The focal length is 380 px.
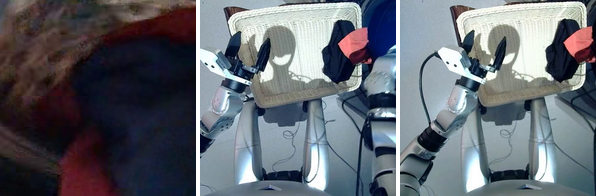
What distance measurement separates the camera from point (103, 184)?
0.235 m

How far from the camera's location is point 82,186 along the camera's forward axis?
0.233 m

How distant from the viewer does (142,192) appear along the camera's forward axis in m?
0.224

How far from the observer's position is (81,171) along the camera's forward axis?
0.773 feet
